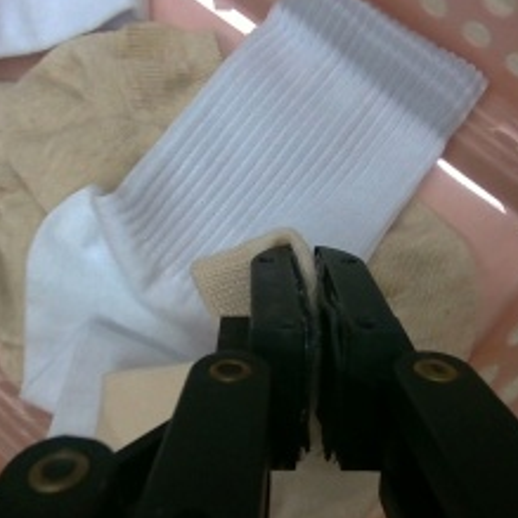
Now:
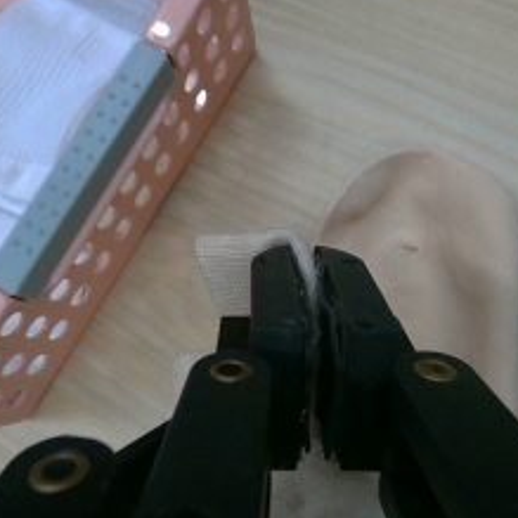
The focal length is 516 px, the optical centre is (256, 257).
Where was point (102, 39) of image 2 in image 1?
[382, 125]
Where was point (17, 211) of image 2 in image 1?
hidden
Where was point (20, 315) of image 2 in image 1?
out of view
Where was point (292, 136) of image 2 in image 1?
out of view
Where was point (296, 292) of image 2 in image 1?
on the gripper
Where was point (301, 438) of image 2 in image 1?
on the gripper
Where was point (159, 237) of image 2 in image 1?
hidden
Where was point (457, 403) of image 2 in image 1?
on the gripper
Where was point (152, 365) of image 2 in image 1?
out of view
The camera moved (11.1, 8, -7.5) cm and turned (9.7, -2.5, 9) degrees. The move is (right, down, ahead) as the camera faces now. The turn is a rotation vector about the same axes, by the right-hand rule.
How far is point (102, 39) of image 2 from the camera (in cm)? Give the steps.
Match in image 1: (382, 125)
Lens distortion: small
Without the rotation = (382, 125) rotated by (-9.7, 2.5, -9) degrees = (387, 195)
Shift in x = 387 - 102 = 285 px
Pixels from centre = 387 - 256 = 131 px
Depth = (focal length * move right - pixels from centre * move ahead) / shift = (516 * 11.1 - 131 * (-7.5)) / 285 = (5727.6 - (-982.5)) / 285 = 6710.1 / 285 = 23.5 cm
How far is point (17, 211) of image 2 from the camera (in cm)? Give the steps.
Match in image 1: hidden, so can't triangulate
Estimated depth ≈ 21.8 cm
